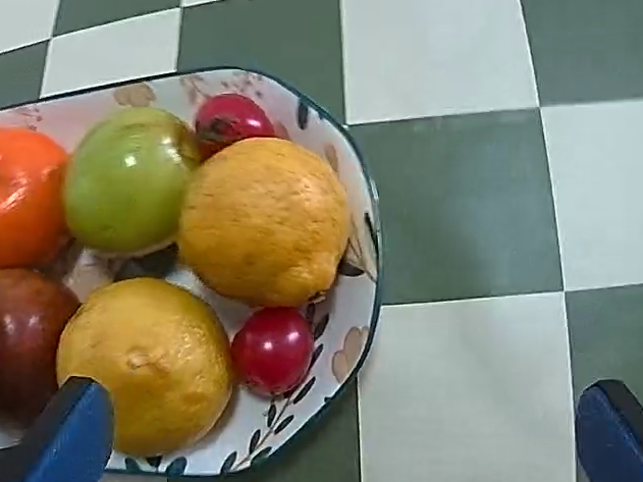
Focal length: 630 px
[request] Give your best guess for how wide the bumpy yellow fruit at (x=264, y=225) is.
[reply] It's about 5.4 cm across.
[request] Range to the green apple at (x=128, y=170)?
[reply] Estimated at 21.2 cm.
[request] I'd like the distance from the camera to the bumpy yellow fruit at (x=264, y=225).
[reply] That's 19.0 cm.
